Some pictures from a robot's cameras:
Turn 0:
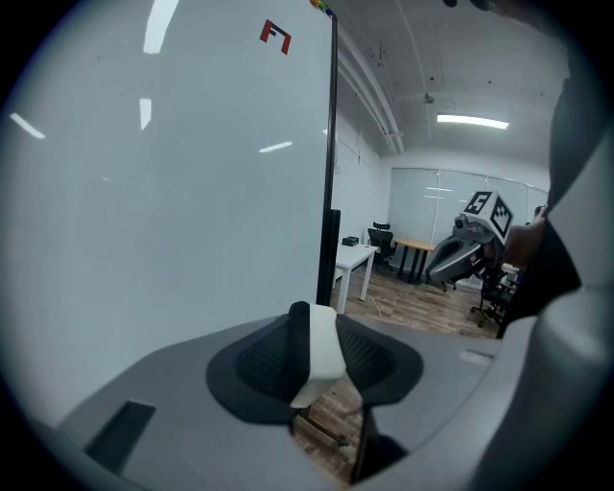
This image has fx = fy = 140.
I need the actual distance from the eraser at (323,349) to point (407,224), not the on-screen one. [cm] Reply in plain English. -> It comes to 361.1 cm.
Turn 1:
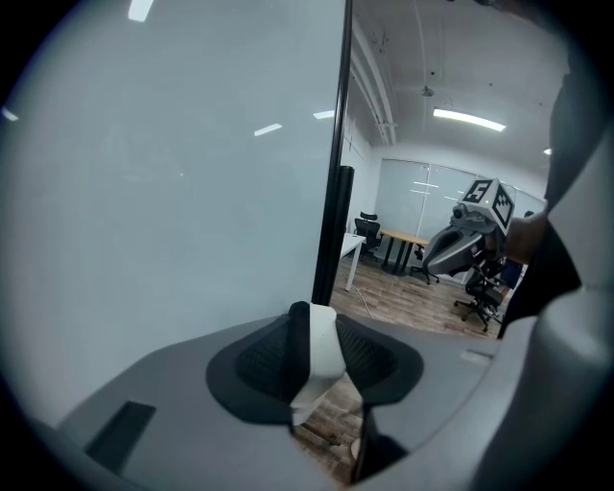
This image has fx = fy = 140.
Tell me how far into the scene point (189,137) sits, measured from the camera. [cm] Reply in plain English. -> 3.9 cm.
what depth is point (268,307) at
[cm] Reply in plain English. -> Estimated at 11.0 cm.
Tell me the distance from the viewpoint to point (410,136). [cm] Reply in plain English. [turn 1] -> That's 244.4 cm.
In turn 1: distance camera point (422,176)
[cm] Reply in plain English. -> Its depth is about 254.4 cm.
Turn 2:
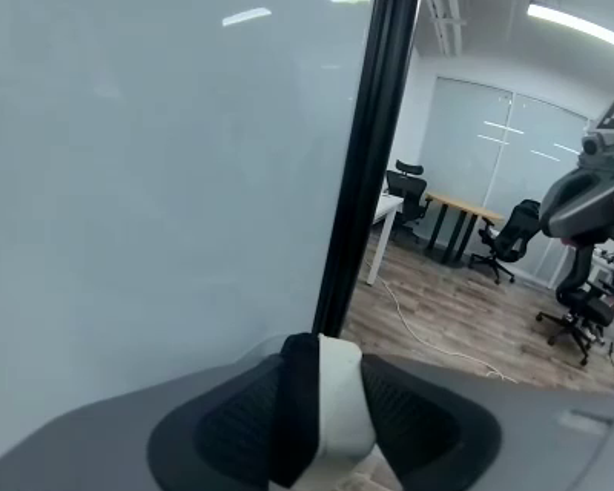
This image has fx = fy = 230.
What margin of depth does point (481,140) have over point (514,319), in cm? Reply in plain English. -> Roughly 82.6 cm.
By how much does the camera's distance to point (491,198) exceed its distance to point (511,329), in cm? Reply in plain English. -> Around 109.9 cm deeper.
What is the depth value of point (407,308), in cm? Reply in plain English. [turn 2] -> It's 173.3 cm away.
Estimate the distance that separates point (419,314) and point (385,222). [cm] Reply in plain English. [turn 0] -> It comes to 214.4 cm.
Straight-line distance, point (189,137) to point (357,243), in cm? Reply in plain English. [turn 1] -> Approximately 159.1 cm.
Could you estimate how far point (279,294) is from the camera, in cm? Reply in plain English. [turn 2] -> About 11.4 cm.
